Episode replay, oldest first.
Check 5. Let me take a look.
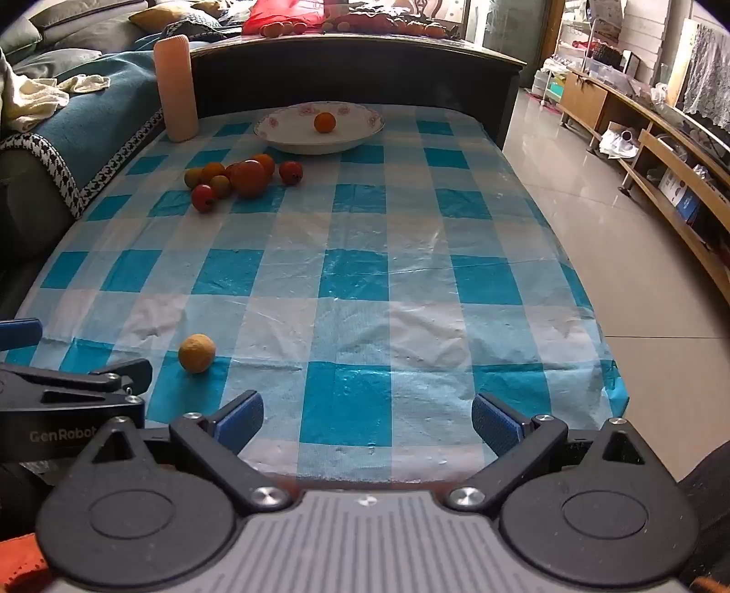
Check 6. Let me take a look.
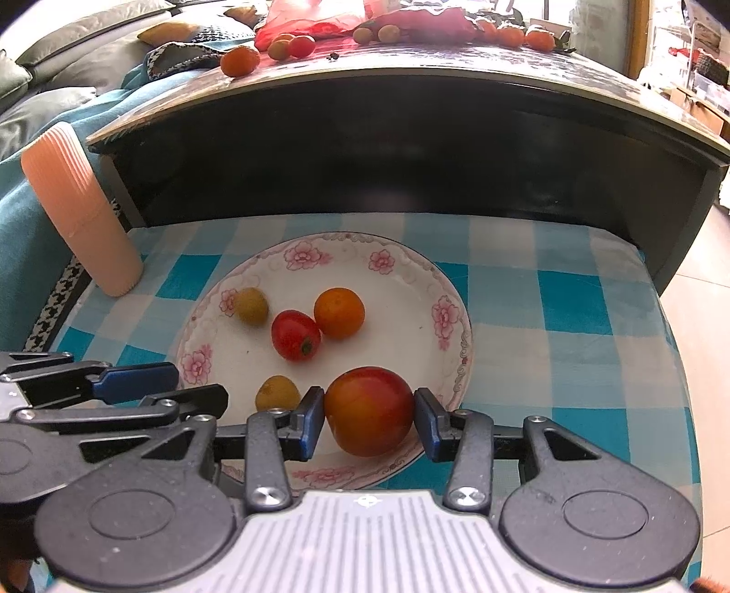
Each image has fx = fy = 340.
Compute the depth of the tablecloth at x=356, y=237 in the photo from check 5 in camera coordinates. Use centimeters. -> 30.6
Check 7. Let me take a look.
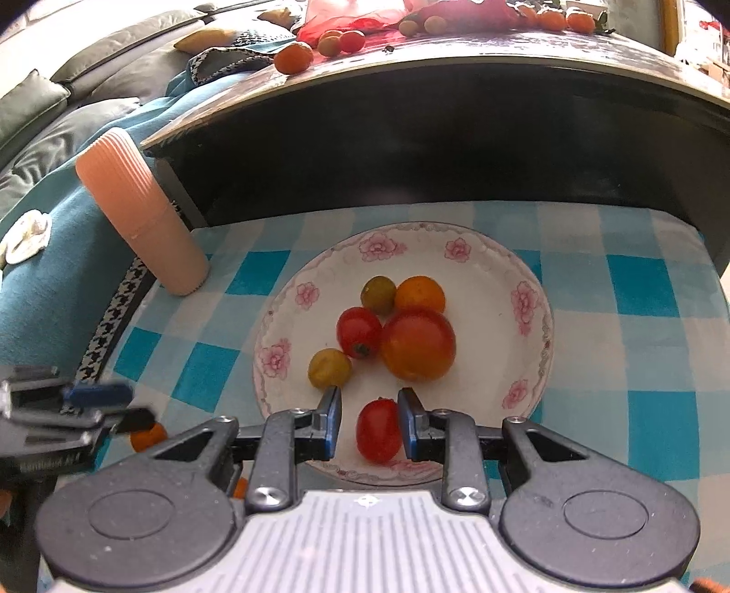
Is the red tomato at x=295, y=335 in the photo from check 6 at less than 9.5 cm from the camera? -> no
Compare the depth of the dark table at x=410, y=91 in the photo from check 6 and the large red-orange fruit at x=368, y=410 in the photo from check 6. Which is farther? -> dark table
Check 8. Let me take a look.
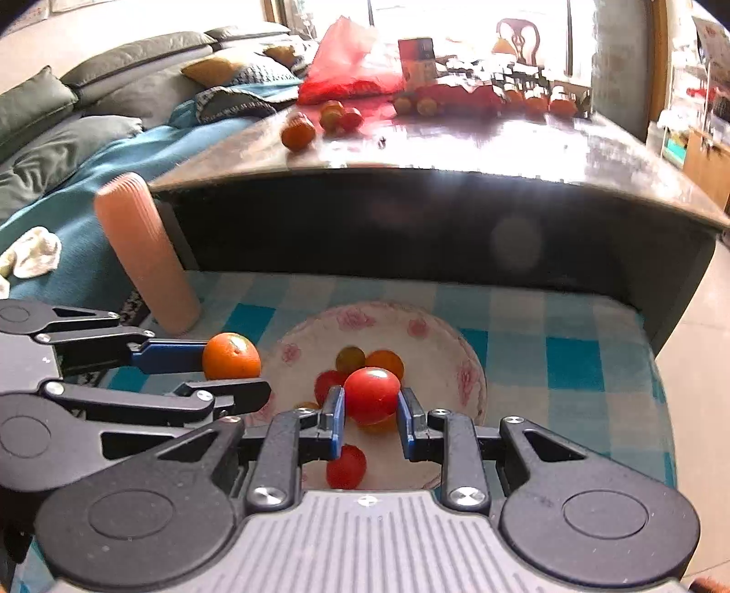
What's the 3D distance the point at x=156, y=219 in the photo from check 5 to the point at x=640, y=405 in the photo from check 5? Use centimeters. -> 88.3
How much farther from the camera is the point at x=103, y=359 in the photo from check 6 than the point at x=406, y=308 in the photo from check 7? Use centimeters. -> 5.2
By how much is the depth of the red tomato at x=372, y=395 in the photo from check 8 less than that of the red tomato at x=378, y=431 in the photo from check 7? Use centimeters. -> 2.5
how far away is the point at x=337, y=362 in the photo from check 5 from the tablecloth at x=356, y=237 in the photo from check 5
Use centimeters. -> 13.1
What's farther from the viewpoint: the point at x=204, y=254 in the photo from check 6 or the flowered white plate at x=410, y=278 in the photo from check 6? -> point at x=204, y=254 in the photo from check 6
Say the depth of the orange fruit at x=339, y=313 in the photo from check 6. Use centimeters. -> 20.6
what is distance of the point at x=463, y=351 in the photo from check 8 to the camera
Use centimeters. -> 25.9
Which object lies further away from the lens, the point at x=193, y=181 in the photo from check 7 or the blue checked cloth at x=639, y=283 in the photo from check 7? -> point at x=193, y=181 in the photo from check 7
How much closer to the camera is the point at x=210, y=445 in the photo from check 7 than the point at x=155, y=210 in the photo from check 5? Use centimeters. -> 26.0
